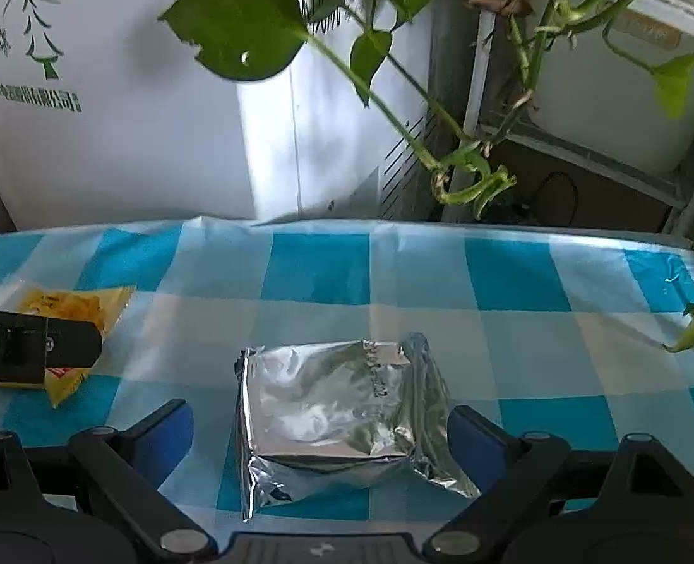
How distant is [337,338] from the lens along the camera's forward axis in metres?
0.22

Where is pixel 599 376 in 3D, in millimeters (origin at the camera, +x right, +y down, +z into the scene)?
(124, 45, 203)

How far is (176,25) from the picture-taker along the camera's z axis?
149mm

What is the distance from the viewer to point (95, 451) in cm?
7.6

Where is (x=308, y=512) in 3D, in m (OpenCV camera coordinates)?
(-0.013, 0.083, 0.156)

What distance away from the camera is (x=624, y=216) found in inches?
21.93

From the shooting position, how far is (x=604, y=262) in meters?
0.26

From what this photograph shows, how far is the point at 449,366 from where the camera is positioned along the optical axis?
20.8 cm

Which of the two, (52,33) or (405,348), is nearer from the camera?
(405,348)

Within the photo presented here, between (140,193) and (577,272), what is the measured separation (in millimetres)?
297

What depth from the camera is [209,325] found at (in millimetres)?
220

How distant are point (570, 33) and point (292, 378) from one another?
16.5 centimetres

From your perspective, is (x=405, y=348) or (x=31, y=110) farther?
(x=31, y=110)

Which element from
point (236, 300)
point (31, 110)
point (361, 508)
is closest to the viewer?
point (361, 508)

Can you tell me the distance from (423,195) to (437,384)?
1.287 feet

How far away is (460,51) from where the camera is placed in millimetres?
409

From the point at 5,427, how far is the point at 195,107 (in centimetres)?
18.8

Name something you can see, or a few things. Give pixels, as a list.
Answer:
- yellow pack [74,311]
